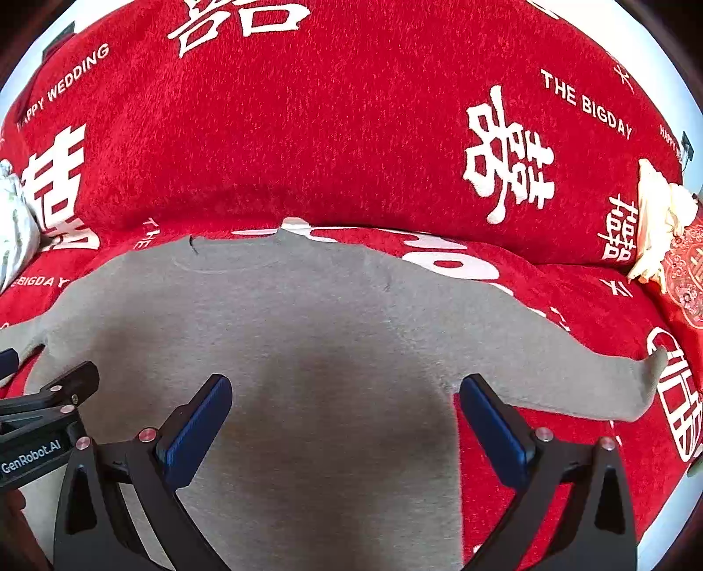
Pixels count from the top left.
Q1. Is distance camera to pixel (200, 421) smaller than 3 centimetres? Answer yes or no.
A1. No

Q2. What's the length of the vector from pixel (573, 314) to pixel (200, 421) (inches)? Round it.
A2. 18 inches

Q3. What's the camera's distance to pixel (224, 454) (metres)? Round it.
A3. 0.14 metres

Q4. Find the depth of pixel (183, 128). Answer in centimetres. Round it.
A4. 26 centimetres

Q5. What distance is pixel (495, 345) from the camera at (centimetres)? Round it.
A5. 21 centimetres

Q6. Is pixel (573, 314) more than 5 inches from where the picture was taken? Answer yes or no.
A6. Yes

